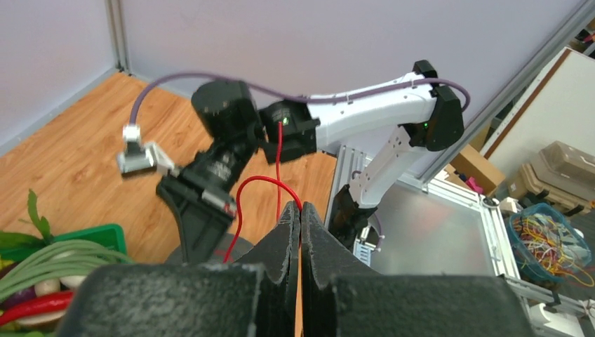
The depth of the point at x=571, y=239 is 118cm.
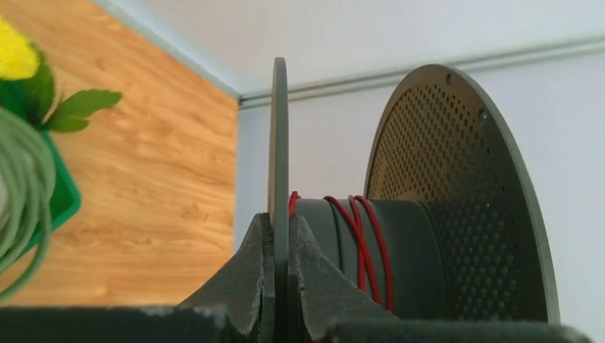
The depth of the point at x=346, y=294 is 8cm.
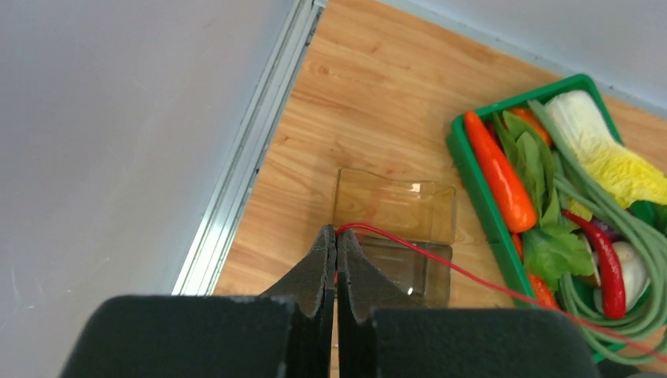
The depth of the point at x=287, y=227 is 47cm.
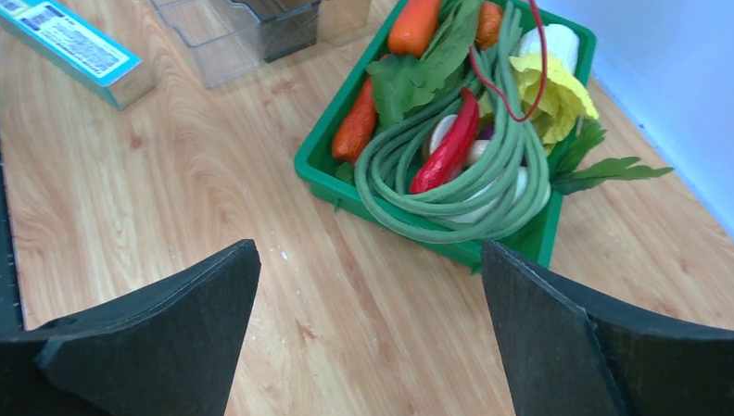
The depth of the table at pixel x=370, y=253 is 40cm.
